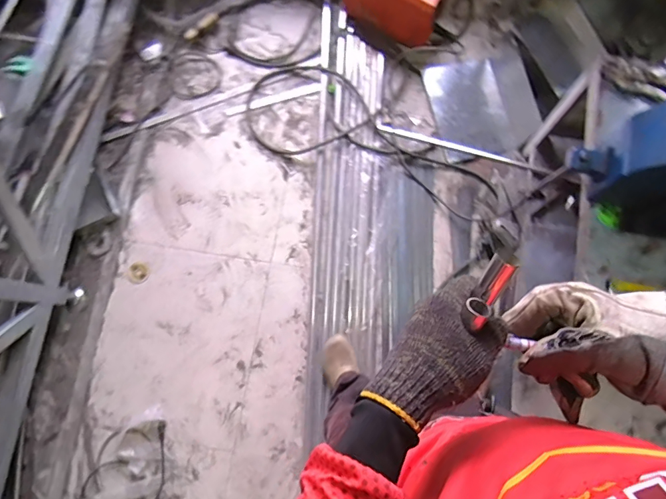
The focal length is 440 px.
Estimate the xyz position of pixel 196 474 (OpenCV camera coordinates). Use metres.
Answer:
(-0.393, 0.655, 1.302)

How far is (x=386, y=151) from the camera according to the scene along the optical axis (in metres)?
1.407

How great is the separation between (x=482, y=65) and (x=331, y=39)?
523 millimetres

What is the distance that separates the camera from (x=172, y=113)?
152.5 centimetres

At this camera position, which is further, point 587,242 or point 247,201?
point 247,201

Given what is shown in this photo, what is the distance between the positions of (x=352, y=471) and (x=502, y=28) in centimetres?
145.2

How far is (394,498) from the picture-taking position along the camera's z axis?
306 millimetres

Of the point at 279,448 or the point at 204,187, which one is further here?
the point at 204,187

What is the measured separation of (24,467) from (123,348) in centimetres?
41.0

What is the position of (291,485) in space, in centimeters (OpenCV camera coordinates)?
(-11.7, 67.7, 126.3)

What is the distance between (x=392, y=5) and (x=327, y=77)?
302mm

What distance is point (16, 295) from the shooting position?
120.8 cm

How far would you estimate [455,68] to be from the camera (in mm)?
1442

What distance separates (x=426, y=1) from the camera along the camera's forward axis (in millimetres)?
1319

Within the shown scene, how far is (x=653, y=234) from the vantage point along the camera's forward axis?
0.853m

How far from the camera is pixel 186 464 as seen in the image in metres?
1.310

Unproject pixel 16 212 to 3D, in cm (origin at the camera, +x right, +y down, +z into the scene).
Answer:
(-77.7, -9.2, 113.3)

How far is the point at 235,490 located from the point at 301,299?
578mm

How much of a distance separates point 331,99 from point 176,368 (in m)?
0.988

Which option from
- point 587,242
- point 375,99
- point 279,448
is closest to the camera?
point 587,242

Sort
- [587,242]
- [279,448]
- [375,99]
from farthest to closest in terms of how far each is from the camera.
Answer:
[375,99] → [279,448] → [587,242]

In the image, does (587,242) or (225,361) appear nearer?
(587,242)

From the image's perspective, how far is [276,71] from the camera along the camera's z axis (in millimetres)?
1499
